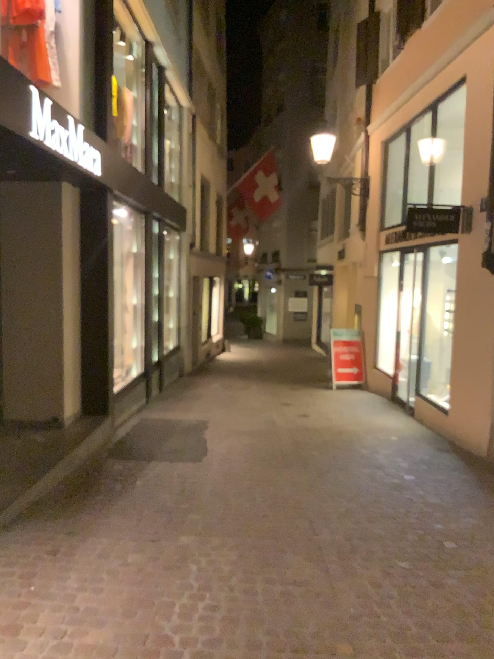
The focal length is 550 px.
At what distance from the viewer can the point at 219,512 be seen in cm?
419

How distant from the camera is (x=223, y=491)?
183 inches

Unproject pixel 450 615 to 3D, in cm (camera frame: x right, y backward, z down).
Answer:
(106, -288, 152)

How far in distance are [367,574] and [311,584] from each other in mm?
380

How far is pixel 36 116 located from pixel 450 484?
4.57 meters

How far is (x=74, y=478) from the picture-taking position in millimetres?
4719

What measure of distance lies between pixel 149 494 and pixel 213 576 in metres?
1.44

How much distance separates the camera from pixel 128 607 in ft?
9.30

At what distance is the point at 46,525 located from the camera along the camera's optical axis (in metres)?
3.76

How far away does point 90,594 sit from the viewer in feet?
9.63

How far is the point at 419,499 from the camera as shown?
4543mm

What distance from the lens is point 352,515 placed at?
4211 mm

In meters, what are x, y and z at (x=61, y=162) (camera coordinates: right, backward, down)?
(-1.59, -4.79, -1.38)

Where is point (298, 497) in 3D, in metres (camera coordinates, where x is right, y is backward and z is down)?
(0.43, -4.58, 1.44)

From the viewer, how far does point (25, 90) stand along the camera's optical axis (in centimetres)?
377
